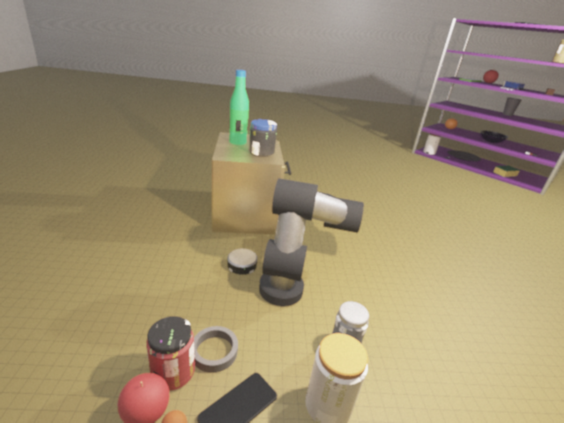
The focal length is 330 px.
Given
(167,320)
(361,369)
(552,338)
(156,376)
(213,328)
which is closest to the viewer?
(361,369)

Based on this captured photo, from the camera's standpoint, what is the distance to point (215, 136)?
2.000 m

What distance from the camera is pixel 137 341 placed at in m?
0.709

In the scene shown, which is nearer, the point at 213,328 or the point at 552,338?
the point at 213,328

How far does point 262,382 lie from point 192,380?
0.136 meters

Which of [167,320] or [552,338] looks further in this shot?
[552,338]

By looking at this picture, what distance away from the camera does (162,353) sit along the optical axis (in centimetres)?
57.1

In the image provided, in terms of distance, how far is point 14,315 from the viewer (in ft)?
2.405

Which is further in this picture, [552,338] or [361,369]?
[552,338]

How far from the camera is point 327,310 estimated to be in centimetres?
84.5

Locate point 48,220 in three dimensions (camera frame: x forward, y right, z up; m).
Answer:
(1.060, -0.748, -0.030)

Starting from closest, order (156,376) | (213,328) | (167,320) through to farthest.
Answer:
(156,376) → (167,320) → (213,328)

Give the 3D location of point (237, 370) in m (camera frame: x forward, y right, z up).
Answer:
(0.674, -0.091, -0.324)

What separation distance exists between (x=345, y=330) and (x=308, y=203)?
0.932 feet

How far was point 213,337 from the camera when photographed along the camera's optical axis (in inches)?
29.01

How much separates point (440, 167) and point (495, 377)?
1.420 metres

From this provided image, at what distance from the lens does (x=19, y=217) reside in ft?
3.479

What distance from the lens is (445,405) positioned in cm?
65.5

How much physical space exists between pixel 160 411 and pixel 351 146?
1.835 metres

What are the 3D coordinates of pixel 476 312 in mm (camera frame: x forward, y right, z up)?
(897, 526, -273)

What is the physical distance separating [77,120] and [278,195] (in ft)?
5.893

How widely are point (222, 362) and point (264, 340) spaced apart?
0.117 metres

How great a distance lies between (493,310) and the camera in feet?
2.986
